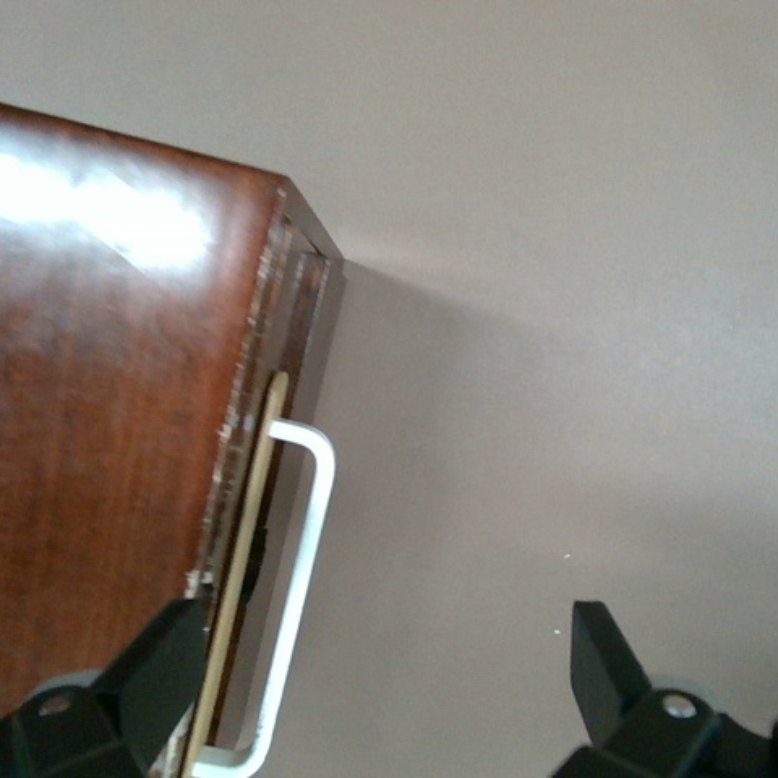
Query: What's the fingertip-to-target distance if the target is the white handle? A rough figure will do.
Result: 17 cm
